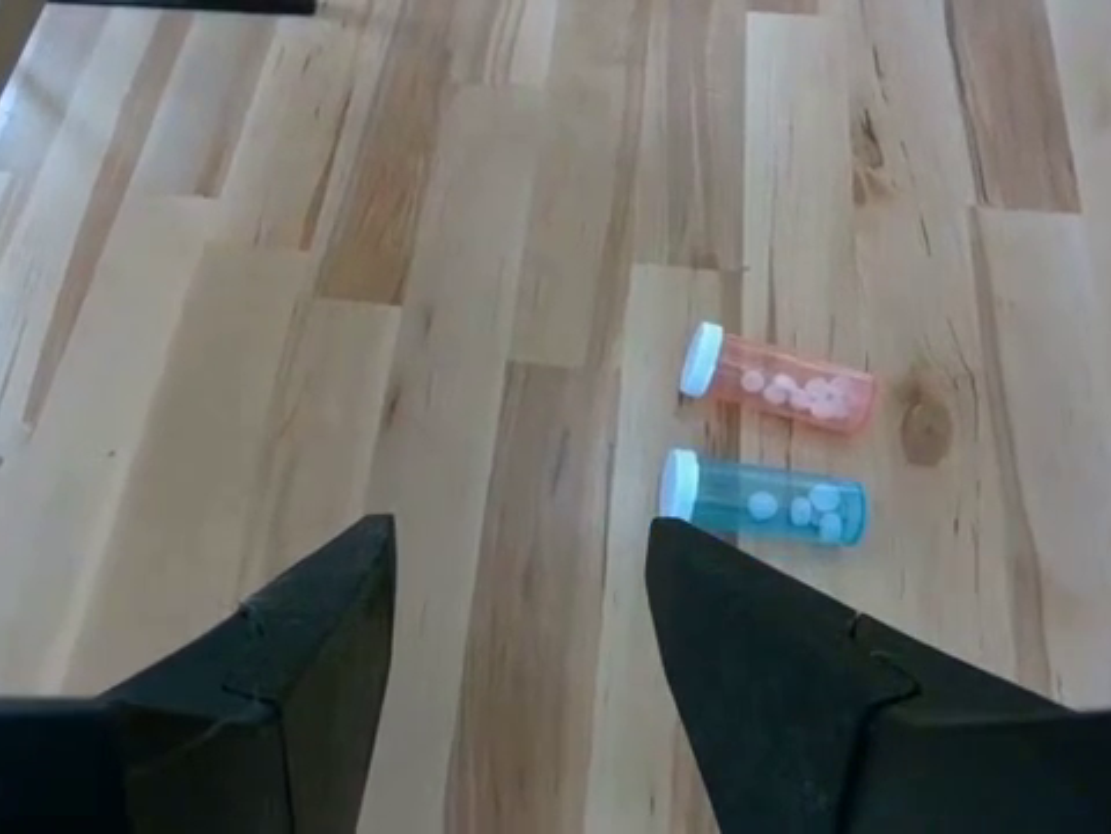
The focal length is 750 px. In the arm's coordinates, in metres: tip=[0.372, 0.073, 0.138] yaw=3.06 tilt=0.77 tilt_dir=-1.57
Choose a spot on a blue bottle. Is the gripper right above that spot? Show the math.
Blue bottle: at (767, 501)
Going straight down, the gripper lands at: (535, 665)
Gap right in the image ~ 0.079 m
Gap up in the image ~ 0.051 m
Image right, in the arm's axes = (cos(yaw), sin(yaw)) = (cos(3.06), sin(3.06)) = (-0.997, 0.082)
Image up, in the arm's axes = (-sin(yaw), cos(yaw)) = (-0.082, -0.997)
Move = gap right * image right + gap up * image up = 0.079 * (-0.997, 0.082) + 0.051 * (-0.082, -0.997) = (-0.083, -0.044) m
Target = tip + move = (0.372, 0.073) + (-0.083, -0.044) = (0.289, 0.029) m
Length of the move = sqrt((-0.083)**2 + (-0.044)**2) = 0.094 m
Lined up (within 0.02 m)? 0.094 >= 0.02, so no
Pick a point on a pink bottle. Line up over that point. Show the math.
Pink bottle: at (781, 388)
Going straight down, the gripper lands at: (535, 665)
Gap right in the image ~ 0.092 m
Gap up in the image ~ 0.094 m
Image right, in the arm's axes = (cos(yaw), sin(yaw)) = (cos(3.06), sin(3.06)) = (-0.997, 0.082)
Image up, in the arm's axes = (-sin(yaw), cos(yaw)) = (-0.082, -0.997)
Move = gap right * image right + gap up * image up = 0.092 * (-0.997, 0.082) + 0.094 * (-0.082, -0.997) = (-0.099, -0.086) m
Target = tip + move = (0.372, 0.073) + (-0.099, -0.086) = (0.273, -0.013) m
Length of the move = sqrt((-0.099)**2 + (-0.086)**2) = 0.131 m
Lined up before the move (within 0.02 m)? 0.131 >= 0.02, so no
